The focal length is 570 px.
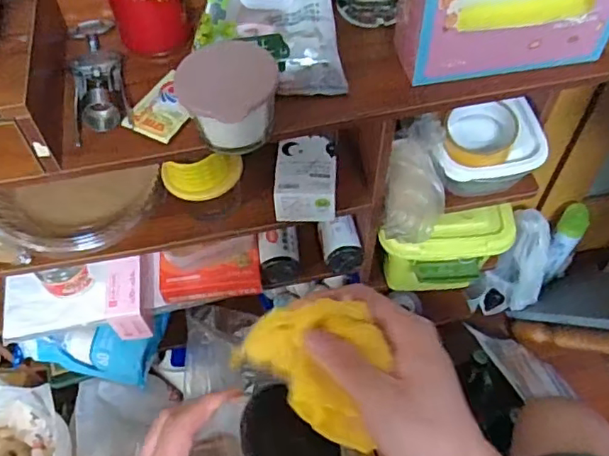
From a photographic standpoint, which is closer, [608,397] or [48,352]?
[48,352]

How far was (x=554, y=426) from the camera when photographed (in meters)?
0.668

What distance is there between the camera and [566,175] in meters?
1.171

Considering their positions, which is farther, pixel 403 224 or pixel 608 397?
pixel 608 397

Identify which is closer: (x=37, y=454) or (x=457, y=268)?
(x=457, y=268)

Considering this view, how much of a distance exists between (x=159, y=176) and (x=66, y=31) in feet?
0.670

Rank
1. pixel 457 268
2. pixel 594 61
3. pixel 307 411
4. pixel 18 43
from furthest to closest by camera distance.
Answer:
pixel 457 268
pixel 594 61
pixel 18 43
pixel 307 411

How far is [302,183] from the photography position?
66.0 cm

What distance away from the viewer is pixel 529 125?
28.45 inches

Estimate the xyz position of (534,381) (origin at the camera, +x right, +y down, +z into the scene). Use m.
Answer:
(0.483, 0.323, 1.214)

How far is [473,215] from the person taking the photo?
78.6 cm

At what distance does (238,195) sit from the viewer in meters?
0.717

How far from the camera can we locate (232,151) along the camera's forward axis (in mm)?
551

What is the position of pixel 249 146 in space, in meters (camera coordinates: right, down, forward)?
(-0.054, -0.080, 0.554)

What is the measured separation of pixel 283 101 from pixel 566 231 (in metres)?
0.865

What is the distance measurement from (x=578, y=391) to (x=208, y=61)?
1087mm

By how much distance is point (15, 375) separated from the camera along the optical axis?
964 millimetres

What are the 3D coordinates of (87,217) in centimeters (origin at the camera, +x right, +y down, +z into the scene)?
(-27.4, -1.3, 70.4)

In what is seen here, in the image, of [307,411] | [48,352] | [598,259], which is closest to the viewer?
[307,411]

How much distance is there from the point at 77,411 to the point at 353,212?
564 mm

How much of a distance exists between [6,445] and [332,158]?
28.62 inches

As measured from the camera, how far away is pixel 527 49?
566 millimetres

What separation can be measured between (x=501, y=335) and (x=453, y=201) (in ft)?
2.126
